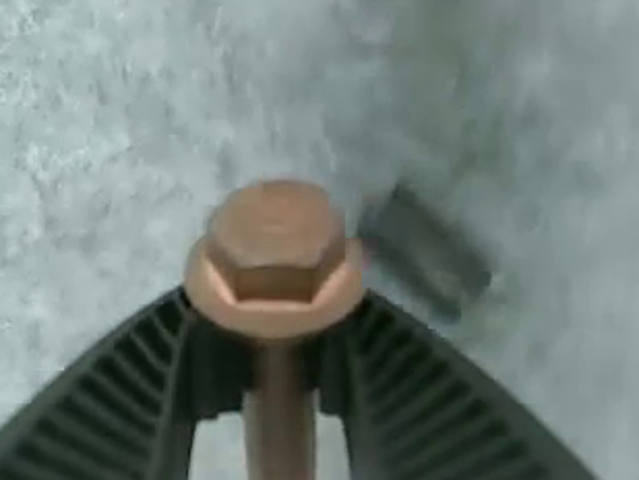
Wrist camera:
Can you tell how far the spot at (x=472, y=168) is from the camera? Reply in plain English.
The range from the camera to the spot at (x=472, y=168) is 25.4 centimeters.

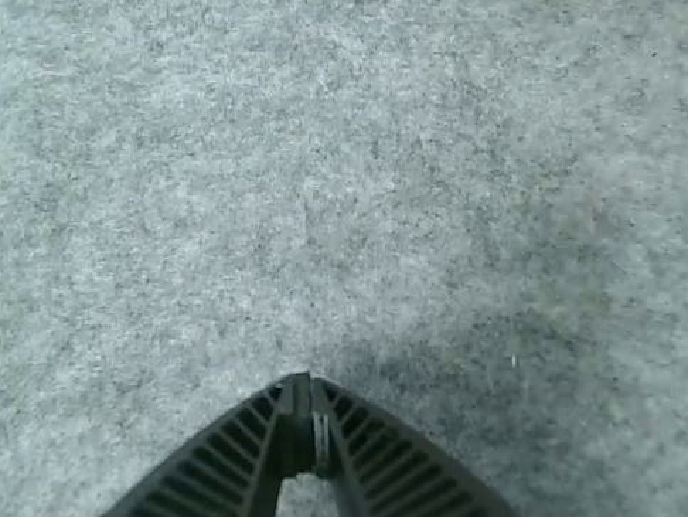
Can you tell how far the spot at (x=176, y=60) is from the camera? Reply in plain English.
The range from the camera to the spot at (x=176, y=60) is 21.8 centimeters.

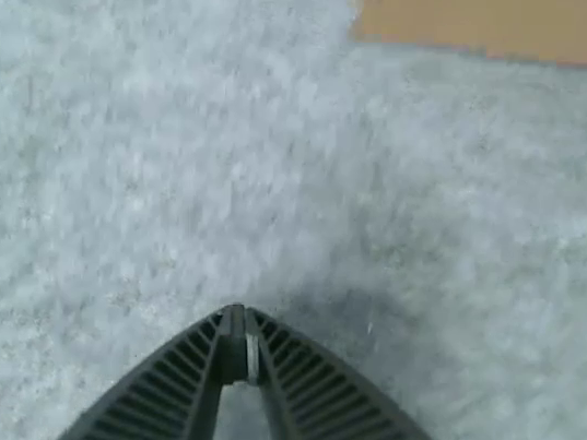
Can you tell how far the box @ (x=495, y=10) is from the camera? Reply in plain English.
The range from the camera to the box @ (x=495, y=10) is 21.8 centimeters.

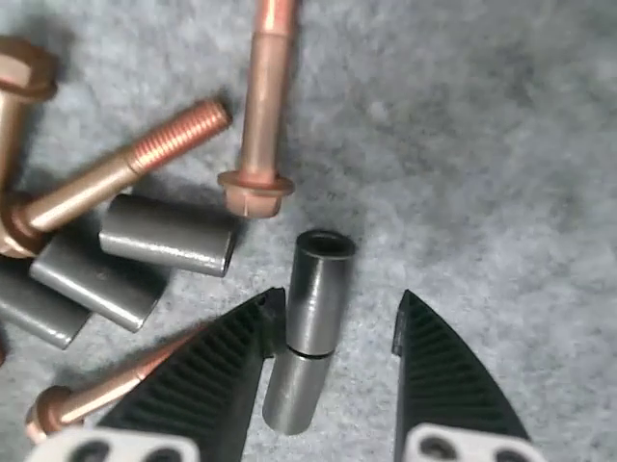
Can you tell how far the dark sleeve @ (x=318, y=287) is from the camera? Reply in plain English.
The range from the camera to the dark sleeve @ (x=318, y=287) is 12.4 centimeters.

